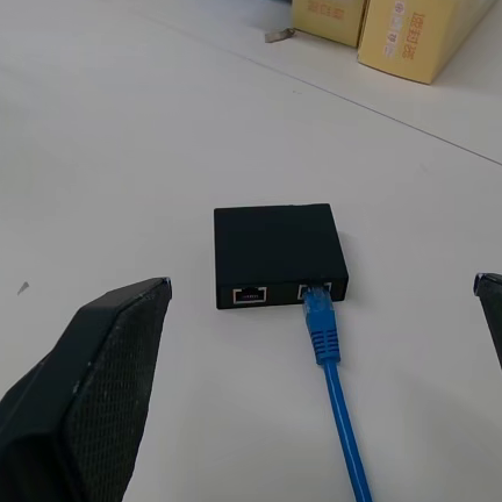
How wide is the small black box at <274, 250> where the fingers would close on it? Tell me briefly. I'd estimate 5.6cm.
